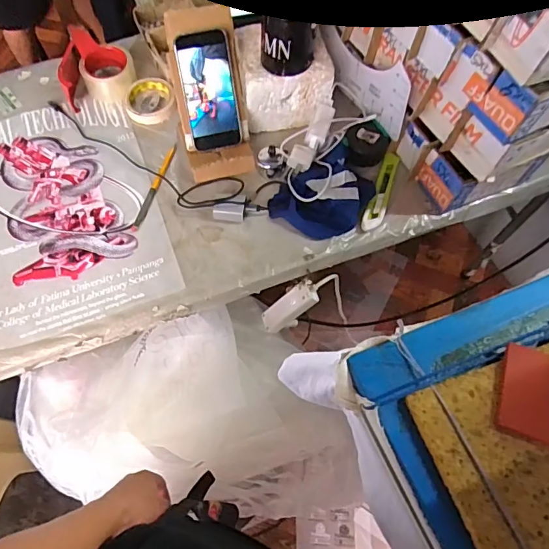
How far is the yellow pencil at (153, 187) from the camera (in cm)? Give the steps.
Edges: (175, 144), (134, 229)
Physical size parallel to the image plane: about 15.5 cm
Apparent size = sqrt((175 - 134)^2 + (229 - 144)^2) = 94 px
Focal length: about 450 px
Distance = focal length * physical size / apparent size = 450 * 15.5 / 94 = 74.2 cm
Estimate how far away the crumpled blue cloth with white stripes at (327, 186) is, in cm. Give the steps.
Edges: (267, 205), (345, 146)
Physical size parallel to the image plane: about 15.1 cm
Apparent size = sqrt((345 - 267)^2 + (205 - 146)^2) = 98 px
Distance = focal length * physical size / apparent size = 450 * 15.1 / 98 = 69.3 cm
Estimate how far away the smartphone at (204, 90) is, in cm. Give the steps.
Edges: (200, 32), (216, 149)
Physical size parallel to the image plane: about 18.2 cm
Apparent size = sqrt((216 - 200)^2 + (149 - 32)^2) = 118 px
Distance = focal length * physical size / apparent size = 450 * 18.2 / 118 = 69.4 cm
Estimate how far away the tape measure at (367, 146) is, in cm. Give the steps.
Edges: (368, 120), (368, 167)
Physical size parallel to the image plane: about 7.7 cm
Apparent size = 167 - 120 = 47 px
Distance = focal length * physical size / apparent size = 450 * 7.7 / 47 = 73.7 cm
